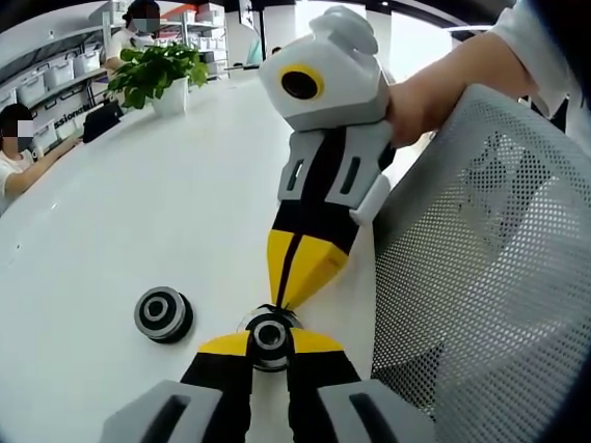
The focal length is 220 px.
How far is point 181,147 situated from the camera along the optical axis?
373 mm

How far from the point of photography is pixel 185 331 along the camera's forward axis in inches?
4.93

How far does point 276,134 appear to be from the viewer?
0.40 metres

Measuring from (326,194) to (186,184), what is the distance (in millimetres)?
218

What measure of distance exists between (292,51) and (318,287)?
141 millimetres

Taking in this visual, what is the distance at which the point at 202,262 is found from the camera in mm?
177

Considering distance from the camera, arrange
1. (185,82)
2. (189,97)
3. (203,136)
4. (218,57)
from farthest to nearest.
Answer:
(218,57) > (189,97) > (185,82) > (203,136)

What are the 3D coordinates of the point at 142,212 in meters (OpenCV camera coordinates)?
(-0.190, -0.014, 0.229)

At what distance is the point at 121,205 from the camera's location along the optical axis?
0.24 m

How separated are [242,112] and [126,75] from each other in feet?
1.40

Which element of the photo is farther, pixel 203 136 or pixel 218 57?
pixel 218 57

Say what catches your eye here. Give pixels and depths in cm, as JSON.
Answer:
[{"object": "wheel", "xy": [269, 335], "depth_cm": 12.6}]

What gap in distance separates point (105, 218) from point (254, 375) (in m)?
0.28

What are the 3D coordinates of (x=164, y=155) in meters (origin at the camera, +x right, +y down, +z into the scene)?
(-0.246, -0.131, 0.354)

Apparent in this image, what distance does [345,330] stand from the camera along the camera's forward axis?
13.9 cm

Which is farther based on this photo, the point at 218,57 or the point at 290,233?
the point at 218,57

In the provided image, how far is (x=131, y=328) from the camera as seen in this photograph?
4.87 inches

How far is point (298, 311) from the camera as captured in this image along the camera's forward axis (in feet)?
0.49
